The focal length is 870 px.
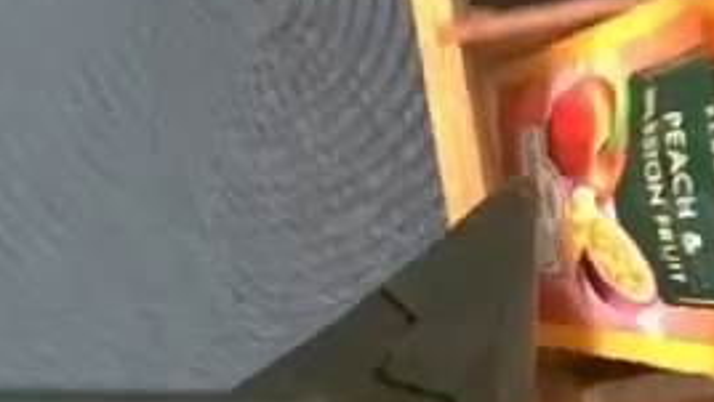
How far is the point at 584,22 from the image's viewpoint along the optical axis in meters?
0.159

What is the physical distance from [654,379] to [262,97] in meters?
0.120

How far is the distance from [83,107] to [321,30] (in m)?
0.063

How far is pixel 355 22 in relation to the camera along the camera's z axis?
0.219 metres

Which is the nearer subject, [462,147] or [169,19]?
[462,147]

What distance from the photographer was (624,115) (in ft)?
0.498

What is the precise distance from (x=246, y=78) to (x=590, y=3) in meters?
0.098

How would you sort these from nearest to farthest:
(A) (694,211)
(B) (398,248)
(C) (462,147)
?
(A) (694,211)
(C) (462,147)
(B) (398,248)

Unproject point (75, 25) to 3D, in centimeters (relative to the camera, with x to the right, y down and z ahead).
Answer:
(-7.0, -4.5, 23.6)

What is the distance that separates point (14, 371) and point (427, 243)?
10.5 cm

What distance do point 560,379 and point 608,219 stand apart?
0.033 meters

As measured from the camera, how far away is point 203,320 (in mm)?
227

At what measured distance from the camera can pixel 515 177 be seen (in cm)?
17.7

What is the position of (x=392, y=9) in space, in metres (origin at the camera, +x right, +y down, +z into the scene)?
(0.009, -0.048, 0.217)

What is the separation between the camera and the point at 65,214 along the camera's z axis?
23.6cm

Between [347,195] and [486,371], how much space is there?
13.8cm

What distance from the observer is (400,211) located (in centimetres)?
21.6

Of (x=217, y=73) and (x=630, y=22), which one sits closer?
(x=630, y=22)

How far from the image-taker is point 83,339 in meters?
0.234

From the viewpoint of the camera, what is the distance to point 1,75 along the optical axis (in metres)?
0.240

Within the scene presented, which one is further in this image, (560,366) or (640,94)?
(560,366)

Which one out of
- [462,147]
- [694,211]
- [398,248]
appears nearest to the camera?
[694,211]

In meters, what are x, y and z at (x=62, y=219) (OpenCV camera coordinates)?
(-0.070, 0.004, 0.236)
